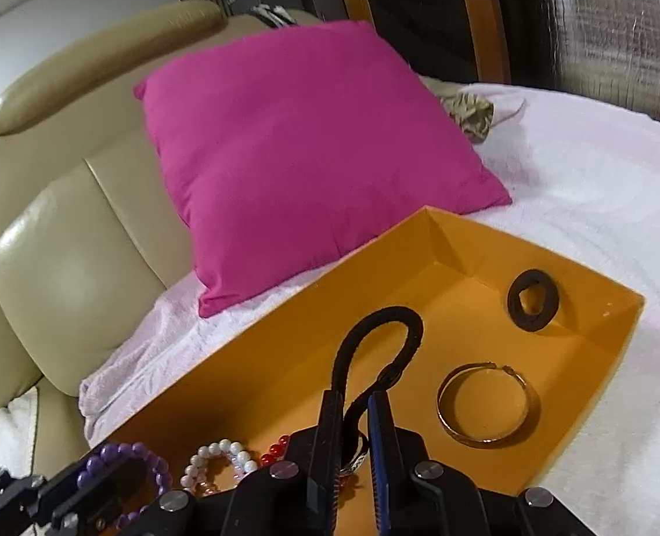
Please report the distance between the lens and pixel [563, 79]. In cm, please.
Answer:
71.6 cm
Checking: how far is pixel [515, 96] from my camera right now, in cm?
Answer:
50.1 cm
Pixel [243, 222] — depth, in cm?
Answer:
34.7 cm
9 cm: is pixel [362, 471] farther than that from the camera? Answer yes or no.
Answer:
yes
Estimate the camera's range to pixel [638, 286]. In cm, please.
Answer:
22.7 cm
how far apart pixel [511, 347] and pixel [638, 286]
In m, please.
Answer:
0.146 m
